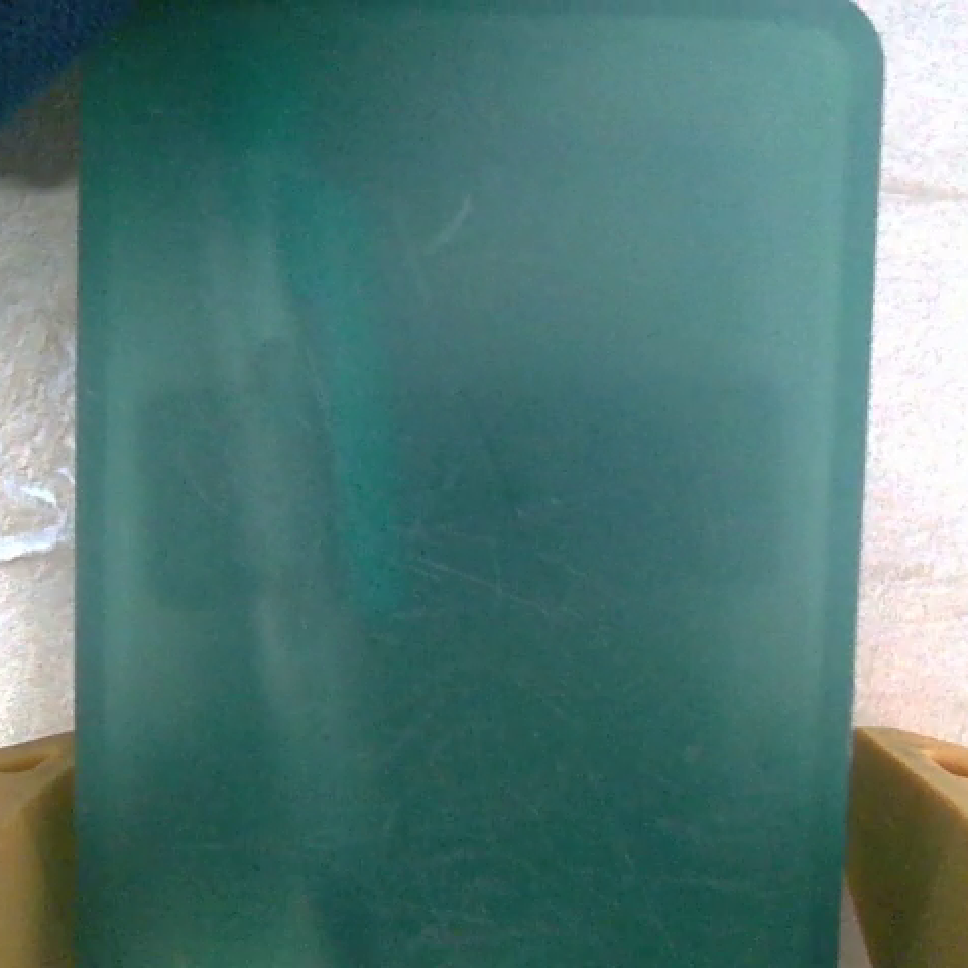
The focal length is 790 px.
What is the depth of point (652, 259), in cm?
6.9
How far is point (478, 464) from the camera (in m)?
0.069
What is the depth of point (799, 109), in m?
0.069
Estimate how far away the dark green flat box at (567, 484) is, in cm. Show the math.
Real size ≈ 7.3 cm
Edge pixels: (77, 484), (862, 484)
Size in the image = 862 - 77 = 785 px
Depth = focal length * real size / size in the image = 790 * 7.3 / 785 = 7.3 cm
